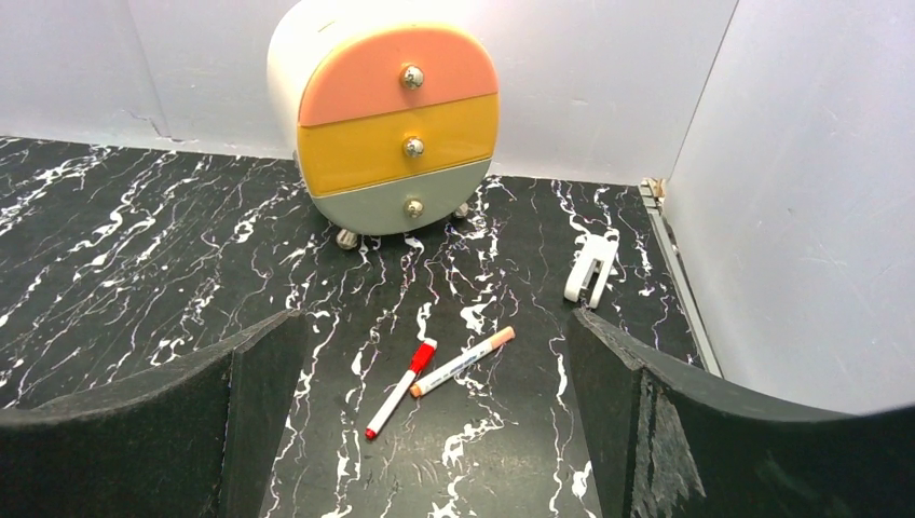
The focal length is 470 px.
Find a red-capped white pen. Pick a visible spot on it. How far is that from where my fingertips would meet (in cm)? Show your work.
Where the fingertips would meet: at (433, 319), depth ≈ 14.9 cm
Red-capped white pen: at (427, 348), depth ≈ 45.5 cm
Ahead = object depth - fingertip depth = 45.5 - 14.9 = 30.6 cm
Right of the fingertips ≈ -2.2 cm
Down from the fingertips ≈ 6.4 cm
Total distance = √(ahead² + right² + down²) = √(30.6² + (-2.2)² + 6.4²) = 31.3 cm
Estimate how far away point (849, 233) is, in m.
0.35
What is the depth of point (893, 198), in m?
0.32
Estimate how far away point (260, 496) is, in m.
0.12
